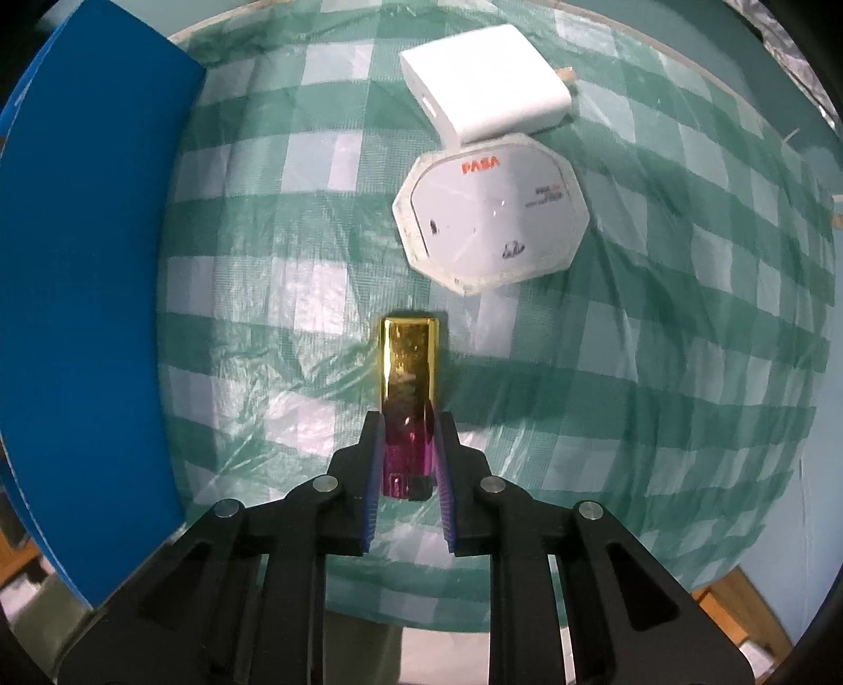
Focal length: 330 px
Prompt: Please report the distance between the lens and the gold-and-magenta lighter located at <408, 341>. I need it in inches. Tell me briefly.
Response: Approximately 4.6in.

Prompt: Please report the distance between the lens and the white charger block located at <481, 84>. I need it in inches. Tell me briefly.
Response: Approximately 3.4in.

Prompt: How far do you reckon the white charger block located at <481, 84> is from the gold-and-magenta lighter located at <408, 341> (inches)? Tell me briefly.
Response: Somewhere around 3.9in.

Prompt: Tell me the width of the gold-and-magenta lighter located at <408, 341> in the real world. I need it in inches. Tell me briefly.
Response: I'd put it at 0.8in.

